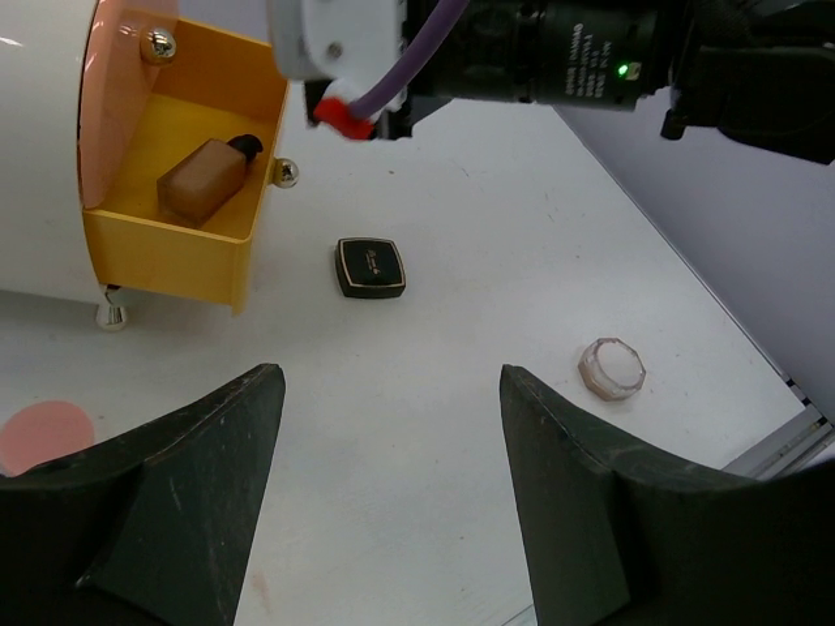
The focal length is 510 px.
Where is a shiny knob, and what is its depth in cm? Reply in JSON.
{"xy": [158, 44], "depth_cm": 30.7}
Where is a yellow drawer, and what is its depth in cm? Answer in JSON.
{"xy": [222, 90], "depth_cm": 44.1}
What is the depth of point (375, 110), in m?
0.193
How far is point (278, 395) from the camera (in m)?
0.149
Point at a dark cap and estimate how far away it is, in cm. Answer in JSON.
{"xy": [248, 144], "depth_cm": 40.8}
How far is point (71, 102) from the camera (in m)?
0.248
